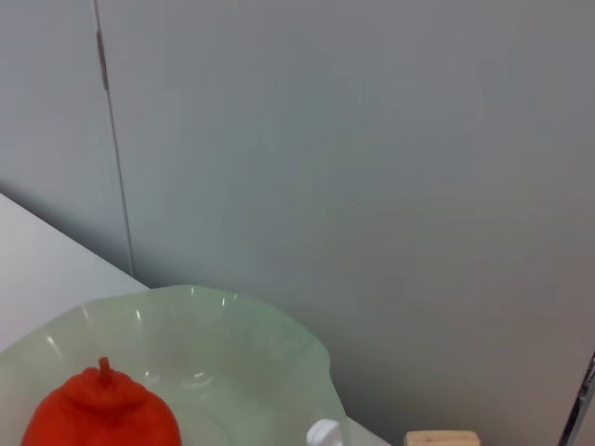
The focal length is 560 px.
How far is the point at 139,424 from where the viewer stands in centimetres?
31.1

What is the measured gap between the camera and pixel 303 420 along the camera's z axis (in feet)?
1.100

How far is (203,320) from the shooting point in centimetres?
40.5

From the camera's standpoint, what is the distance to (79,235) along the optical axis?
0.599 meters

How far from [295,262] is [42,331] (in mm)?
174

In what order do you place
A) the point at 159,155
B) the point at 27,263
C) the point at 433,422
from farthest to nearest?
the point at 27,263, the point at 159,155, the point at 433,422

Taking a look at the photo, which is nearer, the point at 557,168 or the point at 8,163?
the point at 557,168

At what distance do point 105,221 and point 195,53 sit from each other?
0.235m

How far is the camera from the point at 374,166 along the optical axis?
0.335 metres

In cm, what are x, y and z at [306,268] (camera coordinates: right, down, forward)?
(0.2, 3.2, 40.6)

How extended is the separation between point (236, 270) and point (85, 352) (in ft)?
0.424

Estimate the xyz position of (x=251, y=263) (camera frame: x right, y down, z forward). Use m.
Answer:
(-0.041, 0.031, 0.442)

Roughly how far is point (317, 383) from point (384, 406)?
0.307ft

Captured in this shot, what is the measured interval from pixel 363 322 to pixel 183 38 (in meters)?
0.233

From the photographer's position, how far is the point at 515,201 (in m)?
0.292

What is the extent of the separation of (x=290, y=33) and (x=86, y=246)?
0.369 m

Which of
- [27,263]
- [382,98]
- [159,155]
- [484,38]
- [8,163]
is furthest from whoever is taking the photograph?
[8,163]

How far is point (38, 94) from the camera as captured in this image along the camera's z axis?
0.536 metres

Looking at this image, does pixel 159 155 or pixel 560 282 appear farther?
pixel 159 155

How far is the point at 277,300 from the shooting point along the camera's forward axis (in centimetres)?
44.0

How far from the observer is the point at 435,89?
0.964 feet

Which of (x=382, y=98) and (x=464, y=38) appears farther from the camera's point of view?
(x=382, y=98)

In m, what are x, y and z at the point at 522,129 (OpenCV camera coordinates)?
(0.106, -0.046, 0.276)
